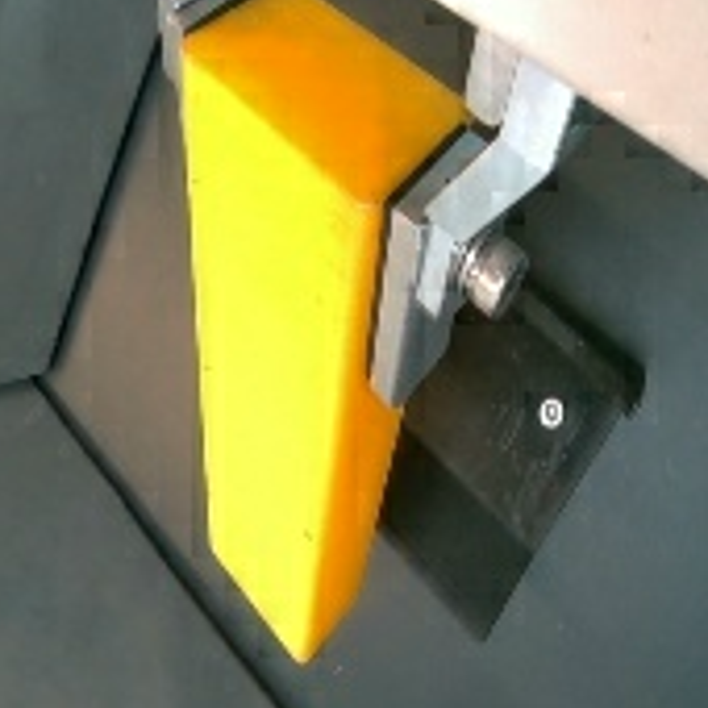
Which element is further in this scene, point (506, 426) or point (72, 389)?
point (72, 389)

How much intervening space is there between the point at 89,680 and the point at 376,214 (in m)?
0.331

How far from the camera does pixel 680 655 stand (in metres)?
0.288

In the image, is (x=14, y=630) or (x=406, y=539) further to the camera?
(x=14, y=630)

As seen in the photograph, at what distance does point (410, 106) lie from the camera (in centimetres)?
13.0

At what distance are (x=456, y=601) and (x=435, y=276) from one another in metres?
0.198

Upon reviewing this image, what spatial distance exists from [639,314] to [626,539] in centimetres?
7.3

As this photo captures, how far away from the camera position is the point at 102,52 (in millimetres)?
364

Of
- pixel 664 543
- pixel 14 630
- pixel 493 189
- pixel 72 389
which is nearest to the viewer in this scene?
pixel 493 189

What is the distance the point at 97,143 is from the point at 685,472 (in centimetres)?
33.4

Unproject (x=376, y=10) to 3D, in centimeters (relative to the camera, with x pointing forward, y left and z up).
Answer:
(32.4, -1.0, 12.5)

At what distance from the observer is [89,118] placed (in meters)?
0.375

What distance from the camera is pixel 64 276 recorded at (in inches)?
15.94

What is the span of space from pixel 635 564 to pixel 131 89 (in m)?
0.324

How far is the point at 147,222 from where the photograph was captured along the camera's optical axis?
15.31 inches

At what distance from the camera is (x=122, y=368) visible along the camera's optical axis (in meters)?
0.404

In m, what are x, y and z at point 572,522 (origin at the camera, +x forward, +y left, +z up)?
(0.302, -0.097, -0.057)

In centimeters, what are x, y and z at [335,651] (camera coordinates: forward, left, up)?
(35.5, 1.1, -12.4)

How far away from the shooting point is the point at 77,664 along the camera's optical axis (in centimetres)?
36.1

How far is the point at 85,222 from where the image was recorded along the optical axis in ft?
1.298

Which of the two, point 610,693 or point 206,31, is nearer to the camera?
point 206,31

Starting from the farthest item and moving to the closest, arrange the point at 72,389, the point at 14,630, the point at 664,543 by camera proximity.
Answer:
the point at 72,389 > the point at 14,630 > the point at 664,543

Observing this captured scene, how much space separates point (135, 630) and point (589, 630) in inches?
9.76
